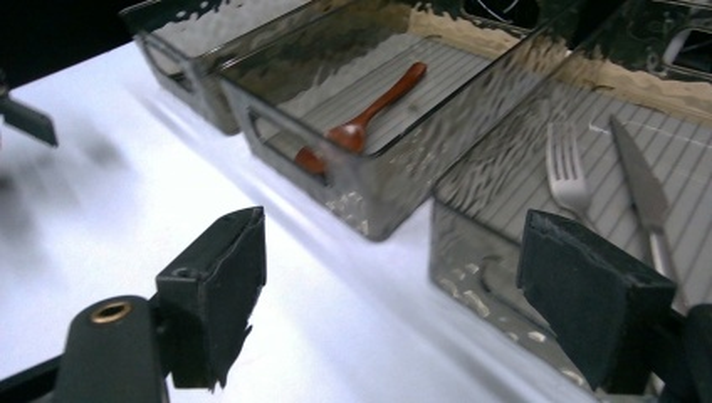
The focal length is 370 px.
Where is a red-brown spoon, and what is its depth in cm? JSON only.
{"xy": [350, 136], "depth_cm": 28.4}
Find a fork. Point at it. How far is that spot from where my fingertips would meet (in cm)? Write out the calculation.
Where the fingertips would meet: pixel (384, 229), depth ~ 11.2 cm
Fork: pixel (566, 172), depth ~ 25.9 cm
Forward = object depth - fingertip depth = 25.9 - 11.2 = 14.7 cm
Right of the fingertips ~ 14.2 cm
Down from the fingertips ~ -3.0 cm
Straight-line distance = sqrt(forward**2 + right**2 + down**2) = sqrt(14.7**2 + 14.2**2 + (-3.0)**2) = 20.7 cm
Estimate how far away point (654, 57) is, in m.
0.284
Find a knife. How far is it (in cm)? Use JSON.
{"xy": [642, 183], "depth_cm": 24.3}
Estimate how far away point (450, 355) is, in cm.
18.8
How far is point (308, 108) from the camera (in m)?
0.341
